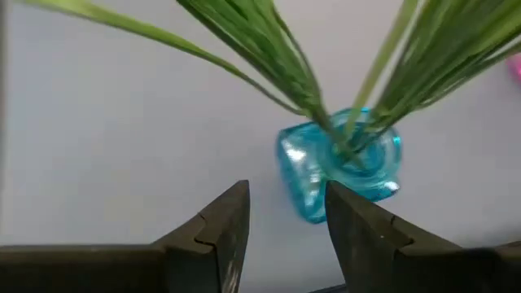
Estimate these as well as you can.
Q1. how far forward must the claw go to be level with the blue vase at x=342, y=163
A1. Around 5 cm forward.

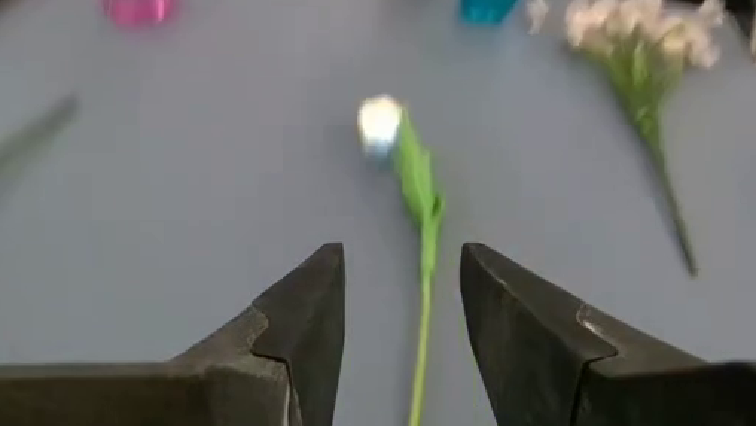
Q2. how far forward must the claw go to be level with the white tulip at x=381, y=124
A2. Around 22 cm forward.

